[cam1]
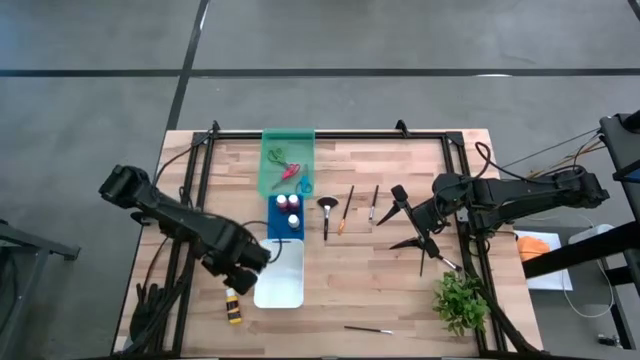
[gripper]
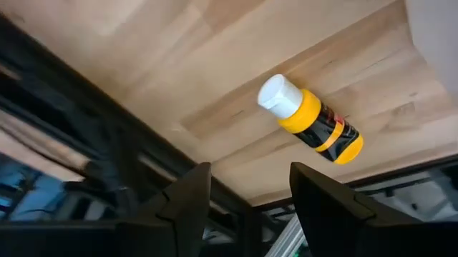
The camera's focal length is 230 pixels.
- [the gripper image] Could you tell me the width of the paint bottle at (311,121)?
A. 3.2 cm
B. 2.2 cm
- A
